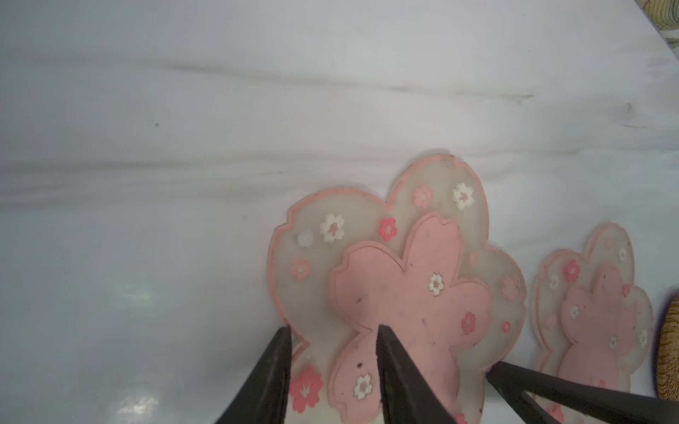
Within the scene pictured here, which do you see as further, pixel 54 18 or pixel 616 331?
pixel 616 331

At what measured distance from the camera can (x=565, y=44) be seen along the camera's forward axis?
155mm

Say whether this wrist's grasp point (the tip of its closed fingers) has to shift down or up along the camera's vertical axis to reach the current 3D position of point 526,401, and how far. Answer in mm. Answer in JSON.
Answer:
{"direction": "down", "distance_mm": 40}

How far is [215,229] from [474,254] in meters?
0.13

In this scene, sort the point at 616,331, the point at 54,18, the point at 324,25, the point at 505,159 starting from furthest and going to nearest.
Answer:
the point at 616,331 → the point at 505,159 → the point at 324,25 → the point at 54,18

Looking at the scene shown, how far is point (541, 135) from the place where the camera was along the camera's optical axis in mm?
148

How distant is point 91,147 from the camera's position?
0.07m

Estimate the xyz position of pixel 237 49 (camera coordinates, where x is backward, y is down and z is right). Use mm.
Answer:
(-89, -55, -37)

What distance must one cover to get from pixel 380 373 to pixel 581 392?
9.8 centimetres

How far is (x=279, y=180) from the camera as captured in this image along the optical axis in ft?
0.31

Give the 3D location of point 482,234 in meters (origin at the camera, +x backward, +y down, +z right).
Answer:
(-0.131, 0.014, 0.081)

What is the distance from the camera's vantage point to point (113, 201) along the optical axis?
0.08m

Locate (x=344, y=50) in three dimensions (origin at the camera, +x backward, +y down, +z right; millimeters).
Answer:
(-103, -64, 4)

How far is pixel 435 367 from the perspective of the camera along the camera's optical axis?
12.0 centimetres

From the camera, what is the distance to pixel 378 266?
108 millimetres

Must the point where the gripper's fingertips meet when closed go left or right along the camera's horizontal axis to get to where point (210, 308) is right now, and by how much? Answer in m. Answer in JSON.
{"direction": "left", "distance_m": 0.046}

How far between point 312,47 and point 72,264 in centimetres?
10.9

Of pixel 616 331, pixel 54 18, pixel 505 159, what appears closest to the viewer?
pixel 54 18

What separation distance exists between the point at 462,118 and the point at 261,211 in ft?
0.37

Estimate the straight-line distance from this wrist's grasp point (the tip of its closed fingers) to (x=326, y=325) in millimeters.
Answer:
8

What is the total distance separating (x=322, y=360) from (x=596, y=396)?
0.403 feet

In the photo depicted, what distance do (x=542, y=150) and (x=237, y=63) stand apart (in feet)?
0.58

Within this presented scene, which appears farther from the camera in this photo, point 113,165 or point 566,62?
point 566,62

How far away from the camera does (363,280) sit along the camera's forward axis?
10.6cm

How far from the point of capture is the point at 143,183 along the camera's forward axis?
8.0 cm

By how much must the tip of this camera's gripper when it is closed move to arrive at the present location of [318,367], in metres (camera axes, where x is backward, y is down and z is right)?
(-0.004, 0.013, -0.008)
